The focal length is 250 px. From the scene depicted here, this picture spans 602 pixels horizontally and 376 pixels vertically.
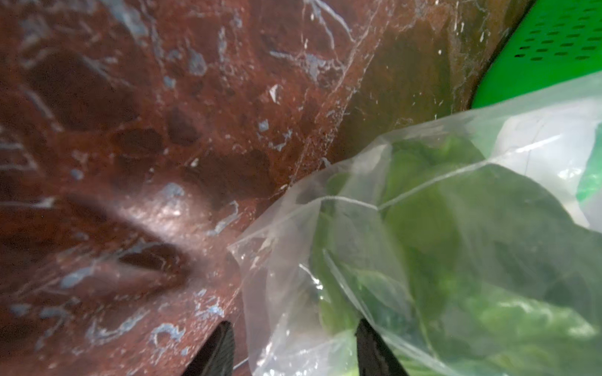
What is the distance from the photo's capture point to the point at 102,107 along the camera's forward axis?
0.060 metres

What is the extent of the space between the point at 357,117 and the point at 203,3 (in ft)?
0.280

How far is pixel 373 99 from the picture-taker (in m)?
0.133

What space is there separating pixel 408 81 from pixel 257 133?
104mm

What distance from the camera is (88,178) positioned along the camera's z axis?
0.064m

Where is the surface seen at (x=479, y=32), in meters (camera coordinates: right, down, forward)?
(0.128, -0.105, 0.183)

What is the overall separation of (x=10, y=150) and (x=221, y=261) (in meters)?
0.073

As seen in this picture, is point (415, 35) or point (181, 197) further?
point (415, 35)

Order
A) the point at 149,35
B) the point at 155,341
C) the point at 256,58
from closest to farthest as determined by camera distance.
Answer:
the point at 149,35 < the point at 256,58 < the point at 155,341

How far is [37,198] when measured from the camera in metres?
0.059

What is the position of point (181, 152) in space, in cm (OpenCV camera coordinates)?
(-3.7, -1.0, 7.8)

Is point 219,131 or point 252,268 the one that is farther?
point 252,268

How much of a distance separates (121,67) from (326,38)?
7.0 cm

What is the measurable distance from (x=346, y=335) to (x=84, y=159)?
9.9 centimetres

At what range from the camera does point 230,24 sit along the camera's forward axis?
0.072m

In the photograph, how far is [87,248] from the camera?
7.1cm

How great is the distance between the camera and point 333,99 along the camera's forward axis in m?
0.113

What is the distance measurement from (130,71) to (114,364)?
10.1 centimetres

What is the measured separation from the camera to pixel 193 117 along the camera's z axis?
76 millimetres

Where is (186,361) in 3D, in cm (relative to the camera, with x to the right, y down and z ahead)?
(-5.7, 8.0, 12.2)

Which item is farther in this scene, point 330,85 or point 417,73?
point 417,73

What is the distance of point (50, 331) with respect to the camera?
7.4 centimetres

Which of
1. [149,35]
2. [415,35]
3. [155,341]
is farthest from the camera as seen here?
[415,35]
